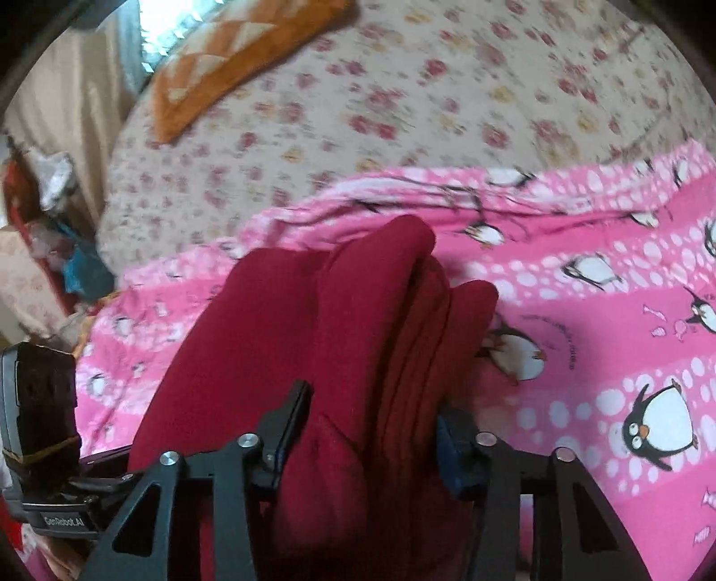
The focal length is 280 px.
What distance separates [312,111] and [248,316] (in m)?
0.270

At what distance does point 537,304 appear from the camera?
170 millimetres

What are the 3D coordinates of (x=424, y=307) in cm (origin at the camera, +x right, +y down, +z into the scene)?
(2.8, -0.4, 11.7)

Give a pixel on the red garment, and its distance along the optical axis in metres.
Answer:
(381, 291), 0.113 metres

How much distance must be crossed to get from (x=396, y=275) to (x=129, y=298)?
646 mm

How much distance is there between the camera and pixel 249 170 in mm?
317

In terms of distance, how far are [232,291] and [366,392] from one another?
0.139 m

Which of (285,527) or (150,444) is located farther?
(150,444)

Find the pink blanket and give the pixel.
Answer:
(603, 313)

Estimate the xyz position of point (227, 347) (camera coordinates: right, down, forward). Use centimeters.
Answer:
(-7.9, 1.9, 15.0)

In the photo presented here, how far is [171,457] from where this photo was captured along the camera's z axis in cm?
6.3

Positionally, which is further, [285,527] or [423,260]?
[423,260]

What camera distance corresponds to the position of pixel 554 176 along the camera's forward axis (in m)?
0.184

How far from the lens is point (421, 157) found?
0.814 ft

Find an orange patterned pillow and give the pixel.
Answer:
(233, 58)

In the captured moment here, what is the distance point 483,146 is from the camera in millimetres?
221

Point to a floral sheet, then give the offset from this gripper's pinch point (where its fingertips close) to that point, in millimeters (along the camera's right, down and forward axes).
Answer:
(402,111), offset (46, -260, 108)

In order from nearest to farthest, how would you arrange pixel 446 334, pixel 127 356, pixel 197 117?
pixel 446 334, pixel 197 117, pixel 127 356

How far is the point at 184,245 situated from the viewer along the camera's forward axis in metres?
0.416

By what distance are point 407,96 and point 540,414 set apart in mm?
318

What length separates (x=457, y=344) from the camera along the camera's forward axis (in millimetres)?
113
